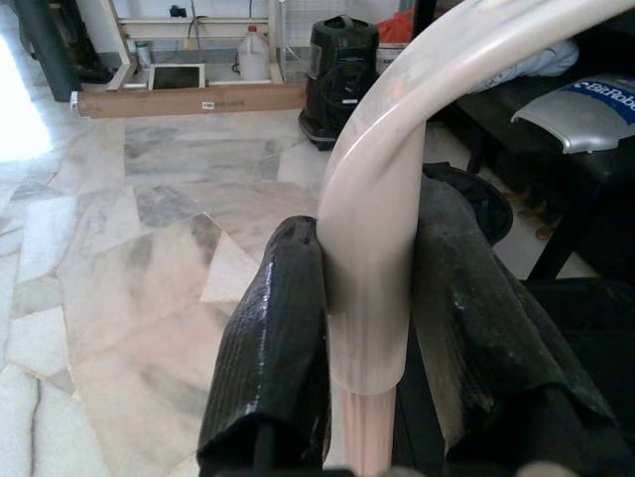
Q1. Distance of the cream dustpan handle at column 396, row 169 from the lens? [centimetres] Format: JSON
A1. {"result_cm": 6.9}

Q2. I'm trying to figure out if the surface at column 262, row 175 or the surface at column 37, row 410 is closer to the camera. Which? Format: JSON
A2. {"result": "surface at column 37, row 410"}

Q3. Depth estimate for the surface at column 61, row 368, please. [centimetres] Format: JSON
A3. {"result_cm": 81.8}

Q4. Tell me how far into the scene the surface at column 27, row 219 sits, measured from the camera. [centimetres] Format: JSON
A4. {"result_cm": 116.2}

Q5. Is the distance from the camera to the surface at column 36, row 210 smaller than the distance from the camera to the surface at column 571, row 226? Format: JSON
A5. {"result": false}

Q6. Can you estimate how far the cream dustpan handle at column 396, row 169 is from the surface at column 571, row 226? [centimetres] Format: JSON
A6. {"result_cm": 82.6}

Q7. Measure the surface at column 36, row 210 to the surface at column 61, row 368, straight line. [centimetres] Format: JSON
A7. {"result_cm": 59.6}

